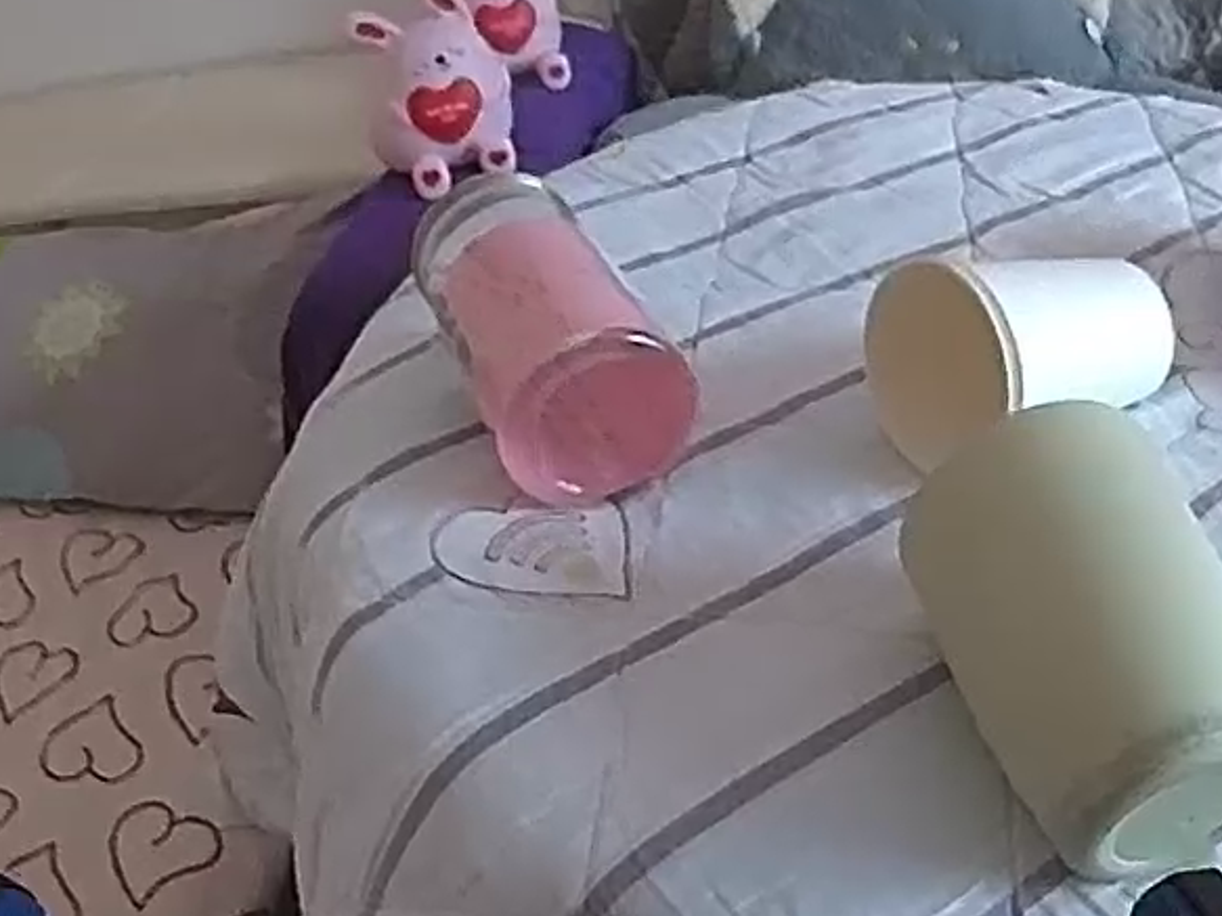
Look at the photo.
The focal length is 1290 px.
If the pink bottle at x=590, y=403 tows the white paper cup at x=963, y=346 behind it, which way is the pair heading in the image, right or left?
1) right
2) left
2
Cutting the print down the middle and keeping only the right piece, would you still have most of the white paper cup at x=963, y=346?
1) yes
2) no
1
